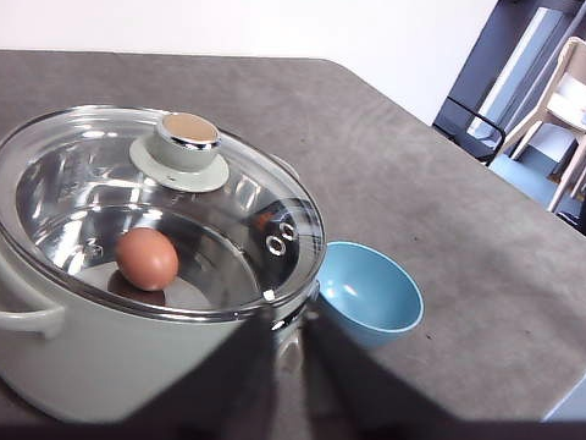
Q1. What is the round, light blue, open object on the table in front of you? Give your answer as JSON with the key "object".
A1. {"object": "bowl"}

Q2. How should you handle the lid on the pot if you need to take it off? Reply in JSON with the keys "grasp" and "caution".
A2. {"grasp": "Hold the knob on top firmly and lift straight up", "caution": "Move slowly and set it down gently, since glass can break"}

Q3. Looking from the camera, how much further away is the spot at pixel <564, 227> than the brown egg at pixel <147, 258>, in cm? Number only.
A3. 51.5

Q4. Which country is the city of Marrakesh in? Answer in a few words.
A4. It's in Morocco.

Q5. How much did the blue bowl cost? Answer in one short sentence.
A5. I can't tell the bowl's price from a photo.

